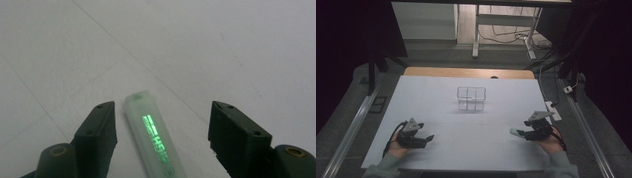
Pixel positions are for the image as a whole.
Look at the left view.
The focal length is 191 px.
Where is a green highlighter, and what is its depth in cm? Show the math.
Position in the image: (158, 148)
Edges: (142, 162), (174, 149)
Apparent size = √((174 − 142)² + (162 − 149)²) = 35 px
Actual size ≈ 2.6 cm
Distance from the camera = focal length × actual size / apparent size = 191 × 2.6 / 35 = 14.2 cm
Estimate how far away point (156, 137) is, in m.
0.144
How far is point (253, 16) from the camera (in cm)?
21.0
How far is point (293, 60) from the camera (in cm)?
18.8
